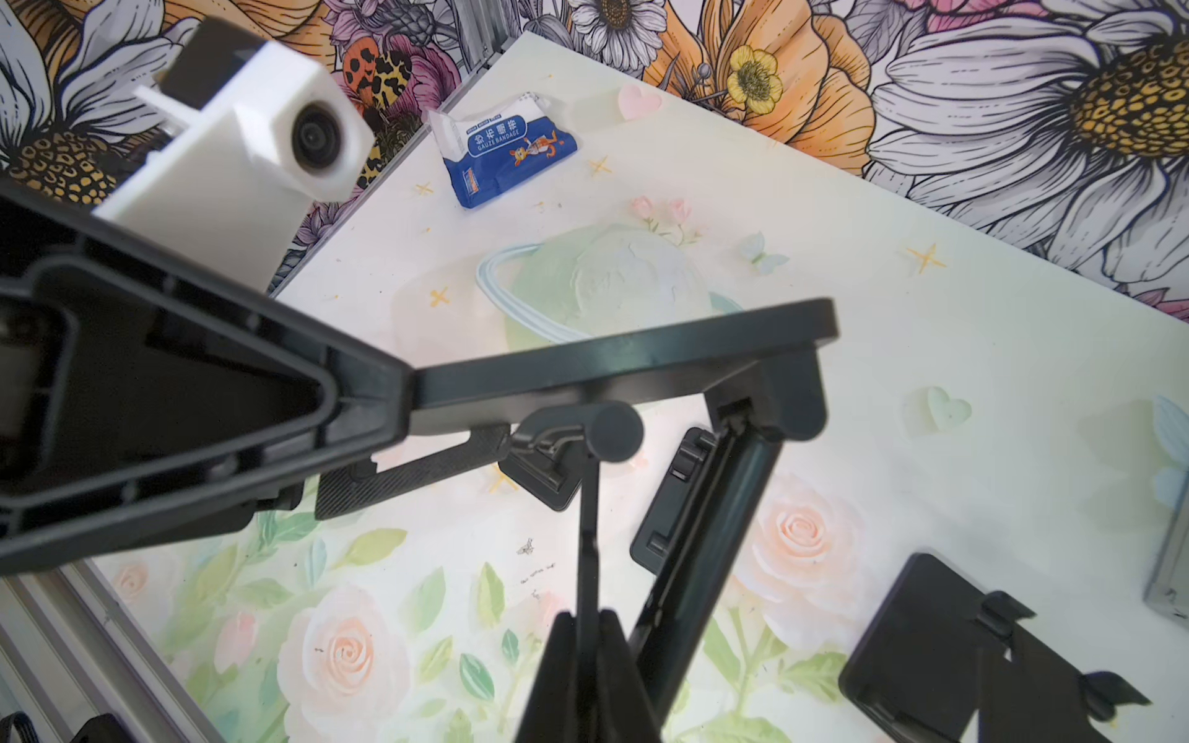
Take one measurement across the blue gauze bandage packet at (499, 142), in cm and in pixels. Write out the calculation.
Real size ≈ 12.2 cm
Edge pixels: (444, 163), (553, 122)
Size in pixels = √((553 - 444)² + (163 - 122)²) = 116 px
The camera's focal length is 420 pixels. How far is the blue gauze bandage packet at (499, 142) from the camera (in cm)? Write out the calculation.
Depth = focal length × real size / size in pixels = 420 × 12.2 / 116 = 44.2 cm
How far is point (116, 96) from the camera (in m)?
0.316
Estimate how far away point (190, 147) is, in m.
0.113
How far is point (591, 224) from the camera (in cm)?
42.8
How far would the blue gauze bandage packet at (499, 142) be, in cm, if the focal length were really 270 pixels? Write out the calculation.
Depth = focal length × real size / size in pixels = 270 × 12.2 / 116 = 28.4 cm
